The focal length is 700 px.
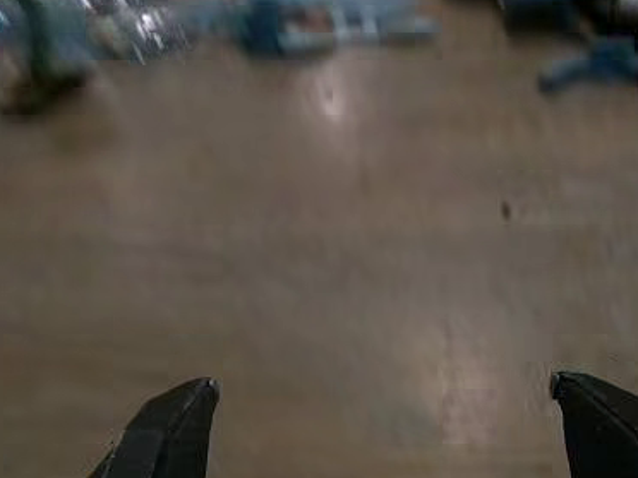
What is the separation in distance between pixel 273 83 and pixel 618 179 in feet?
0.809

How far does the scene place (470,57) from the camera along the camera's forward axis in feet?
1.499

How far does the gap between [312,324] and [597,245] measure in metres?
0.111

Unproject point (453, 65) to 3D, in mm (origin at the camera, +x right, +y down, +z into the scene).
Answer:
(85, -108, 449)

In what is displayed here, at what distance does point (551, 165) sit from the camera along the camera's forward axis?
0.319 metres

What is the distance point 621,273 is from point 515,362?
6.1 cm

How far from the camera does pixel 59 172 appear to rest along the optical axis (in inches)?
15.78

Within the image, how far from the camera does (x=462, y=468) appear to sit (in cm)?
18.3

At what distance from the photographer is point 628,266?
0.247m

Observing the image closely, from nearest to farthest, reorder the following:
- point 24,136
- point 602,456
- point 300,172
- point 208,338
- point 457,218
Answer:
point 602,456 < point 208,338 < point 457,218 < point 300,172 < point 24,136

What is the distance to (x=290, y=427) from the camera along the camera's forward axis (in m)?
0.205

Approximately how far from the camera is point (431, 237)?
283 millimetres

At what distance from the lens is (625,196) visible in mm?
288

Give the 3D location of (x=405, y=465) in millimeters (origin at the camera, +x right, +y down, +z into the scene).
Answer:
(24, 63, 187)

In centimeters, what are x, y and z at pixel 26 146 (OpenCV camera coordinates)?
(-18.1, -5.6, 44.2)

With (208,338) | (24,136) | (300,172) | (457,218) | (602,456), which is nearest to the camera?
(602,456)

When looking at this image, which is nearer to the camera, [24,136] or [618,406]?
[618,406]

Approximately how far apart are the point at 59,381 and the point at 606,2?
378 mm

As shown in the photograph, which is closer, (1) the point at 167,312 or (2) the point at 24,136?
(1) the point at 167,312

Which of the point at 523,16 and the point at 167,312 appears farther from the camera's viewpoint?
the point at 523,16

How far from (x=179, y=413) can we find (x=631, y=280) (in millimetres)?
196

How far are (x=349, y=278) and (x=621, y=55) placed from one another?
0.782 feet

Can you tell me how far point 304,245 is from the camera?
0.291 m
